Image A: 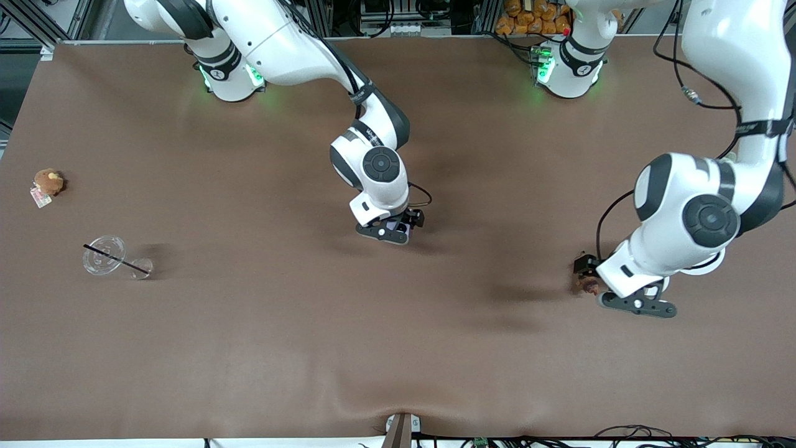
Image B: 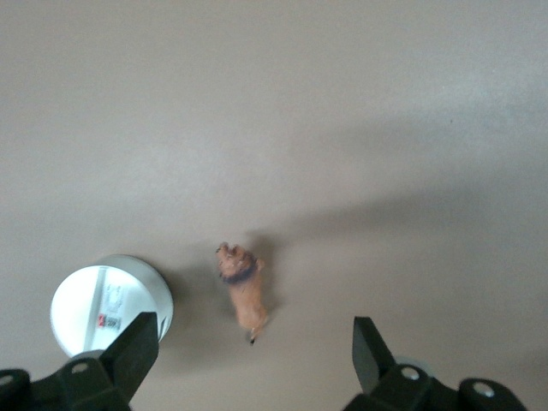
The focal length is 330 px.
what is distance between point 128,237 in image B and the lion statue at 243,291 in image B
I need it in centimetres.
15.2
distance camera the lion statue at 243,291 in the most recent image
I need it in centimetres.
30.4
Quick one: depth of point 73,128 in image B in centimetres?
34.8
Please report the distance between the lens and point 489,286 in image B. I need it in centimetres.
34.9
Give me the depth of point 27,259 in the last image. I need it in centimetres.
37.4
